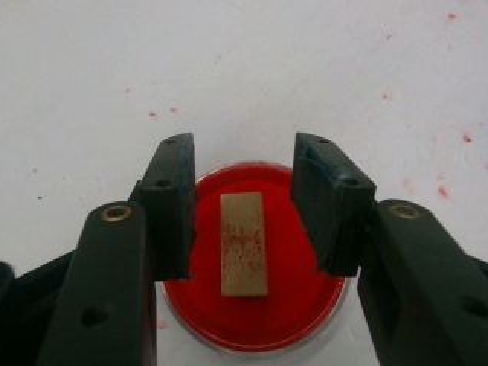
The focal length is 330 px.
From the lens, the small wooden block located at (244, 267) is about 110 millimeters away.
The longest measurement of the small wooden block located at (244, 267) is around 34 millimeters.
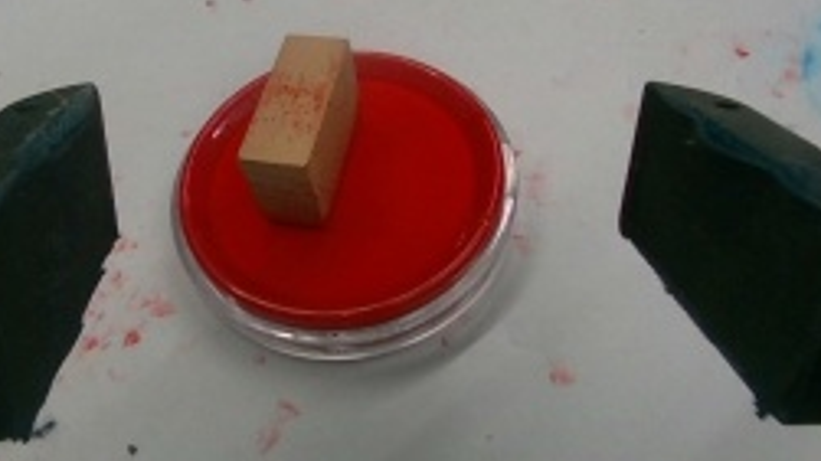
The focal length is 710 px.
From the lens, the small wooden block located at (292, 148) is about 142 millimeters away.
